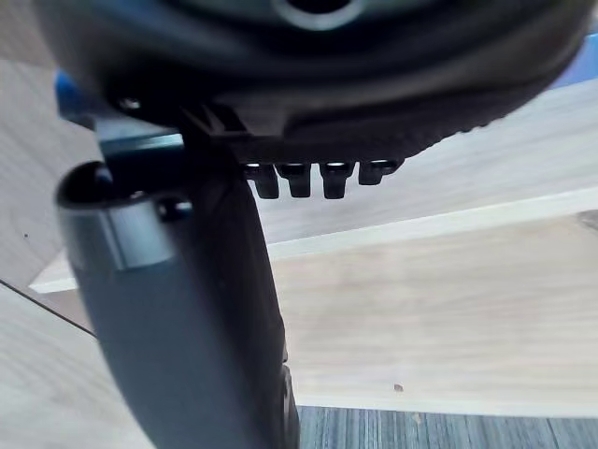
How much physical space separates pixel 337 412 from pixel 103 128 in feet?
2.036

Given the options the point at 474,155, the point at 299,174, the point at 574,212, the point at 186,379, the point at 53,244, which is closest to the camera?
the point at 186,379

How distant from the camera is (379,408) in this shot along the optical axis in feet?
1.629

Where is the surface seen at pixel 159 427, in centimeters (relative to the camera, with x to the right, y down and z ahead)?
(-3.1, 4.2, 5.8)

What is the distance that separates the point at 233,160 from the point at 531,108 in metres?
0.277

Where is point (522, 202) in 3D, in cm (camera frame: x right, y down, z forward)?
(13.5, -1.5, 17.4)

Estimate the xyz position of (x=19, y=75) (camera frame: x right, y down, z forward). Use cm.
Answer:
(-41.8, -22.1, 39.6)

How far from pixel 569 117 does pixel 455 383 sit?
41.8 cm

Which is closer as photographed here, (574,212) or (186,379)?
(186,379)

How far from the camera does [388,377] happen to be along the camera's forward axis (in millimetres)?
488

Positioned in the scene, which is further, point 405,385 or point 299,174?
point 405,385

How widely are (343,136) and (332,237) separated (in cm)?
15.2

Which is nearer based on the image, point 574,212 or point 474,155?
point 574,212

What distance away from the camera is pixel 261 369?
0.207ft

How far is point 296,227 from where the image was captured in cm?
23.1

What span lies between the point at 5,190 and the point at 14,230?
0.185ft

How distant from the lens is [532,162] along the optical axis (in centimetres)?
19.1

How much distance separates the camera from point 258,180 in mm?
112

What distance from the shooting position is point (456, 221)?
0.187m

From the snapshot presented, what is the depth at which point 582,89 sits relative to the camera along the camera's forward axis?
8.78 inches

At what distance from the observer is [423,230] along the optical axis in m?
0.193

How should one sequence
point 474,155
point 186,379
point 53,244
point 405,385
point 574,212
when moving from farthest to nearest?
point 405,385
point 53,244
point 474,155
point 574,212
point 186,379

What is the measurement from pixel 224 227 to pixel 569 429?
0.624 metres
